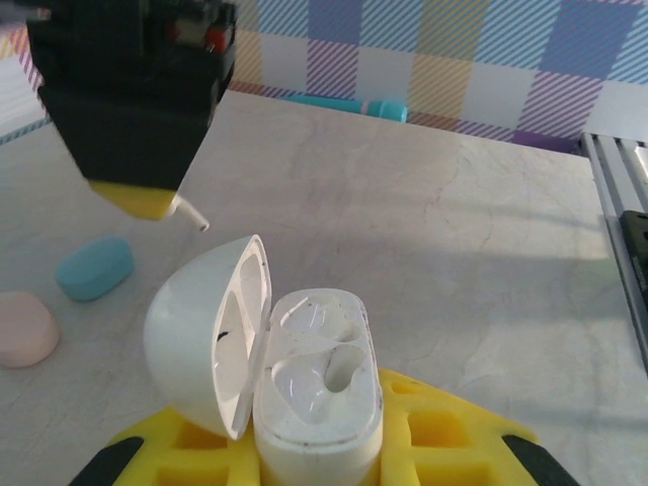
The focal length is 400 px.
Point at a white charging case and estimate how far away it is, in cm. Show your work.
Position in the image: (226, 358)
Edge pixels: (168, 279), (381, 441)
Span in pixels = √((381 − 168)² + (441 − 279)²) = 268 px
True span ≈ 4.2 cm
Distance from the camera = focal length × true span / span in pixels = 400 × 4.2 / 268 = 6.3 cm
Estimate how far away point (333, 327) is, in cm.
7.9
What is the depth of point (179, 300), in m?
0.062
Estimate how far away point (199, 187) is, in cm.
44.0
